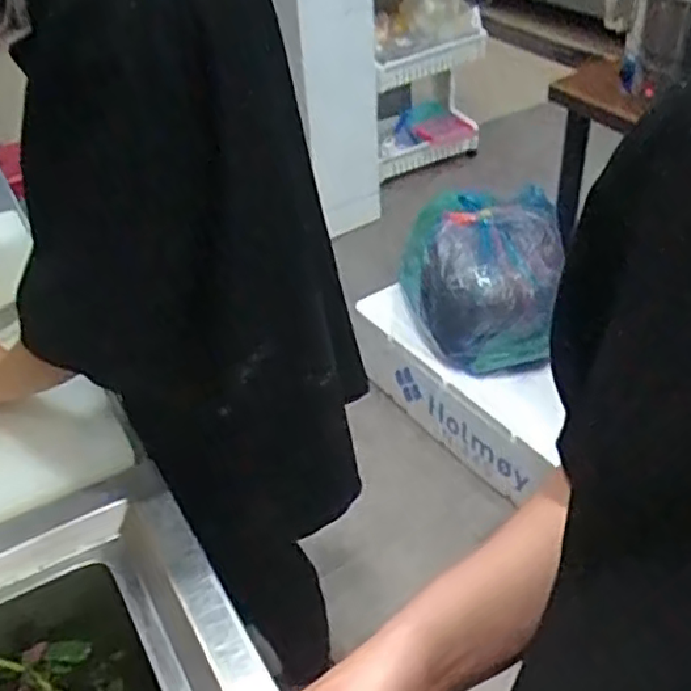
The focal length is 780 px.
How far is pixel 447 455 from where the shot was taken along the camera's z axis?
1.866 m

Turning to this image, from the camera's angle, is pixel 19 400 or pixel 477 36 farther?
pixel 477 36

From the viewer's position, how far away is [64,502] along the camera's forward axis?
769mm

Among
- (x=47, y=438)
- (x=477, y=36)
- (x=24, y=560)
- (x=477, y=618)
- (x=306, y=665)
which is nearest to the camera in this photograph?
(x=477, y=618)

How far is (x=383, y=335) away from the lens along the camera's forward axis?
192.2 cm

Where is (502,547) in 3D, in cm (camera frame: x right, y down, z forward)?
(8.8, 11.3, 44.0)

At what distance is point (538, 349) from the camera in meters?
1.756

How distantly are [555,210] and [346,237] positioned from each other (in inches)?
39.05

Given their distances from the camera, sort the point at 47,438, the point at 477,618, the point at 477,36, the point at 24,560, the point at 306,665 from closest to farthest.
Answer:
1. the point at 477,618
2. the point at 24,560
3. the point at 47,438
4. the point at 306,665
5. the point at 477,36

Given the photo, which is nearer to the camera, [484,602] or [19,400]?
[484,602]

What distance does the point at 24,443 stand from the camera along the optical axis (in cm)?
79.9

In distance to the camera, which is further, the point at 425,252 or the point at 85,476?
the point at 425,252

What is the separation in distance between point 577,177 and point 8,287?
129.2 centimetres

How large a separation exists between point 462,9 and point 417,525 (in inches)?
72.72

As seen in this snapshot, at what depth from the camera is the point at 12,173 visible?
202.2cm

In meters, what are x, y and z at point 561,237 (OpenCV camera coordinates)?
(0.476, -0.237, 1.733)

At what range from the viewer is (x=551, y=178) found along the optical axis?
1.793 m

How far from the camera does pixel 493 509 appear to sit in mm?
1804

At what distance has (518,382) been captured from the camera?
5.797 feet

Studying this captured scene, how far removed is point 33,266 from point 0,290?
0.374 meters

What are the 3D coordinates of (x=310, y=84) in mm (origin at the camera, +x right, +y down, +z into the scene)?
(-95, -697, 2080)

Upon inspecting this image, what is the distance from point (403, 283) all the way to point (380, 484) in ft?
1.654

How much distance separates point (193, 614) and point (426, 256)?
121.7 cm
